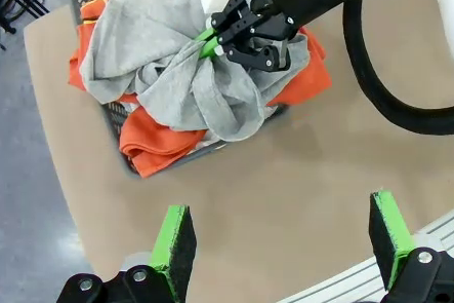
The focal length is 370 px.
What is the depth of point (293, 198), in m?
0.554
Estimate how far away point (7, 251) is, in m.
1.256
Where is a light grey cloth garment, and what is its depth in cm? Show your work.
Position in the image: (141, 51)
Endpoints: (96, 27), (275, 95)
Size in the image = √((275 − 96)² + (95 − 27)²) = 191 px
Real size ≈ 21.5 cm
Depth = focal length × real size ÷ size in the image = 370 × 21.5 ÷ 191 = 41.6 cm
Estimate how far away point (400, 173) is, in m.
0.572
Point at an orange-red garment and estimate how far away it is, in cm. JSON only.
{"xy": [154, 146], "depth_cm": 41.2}
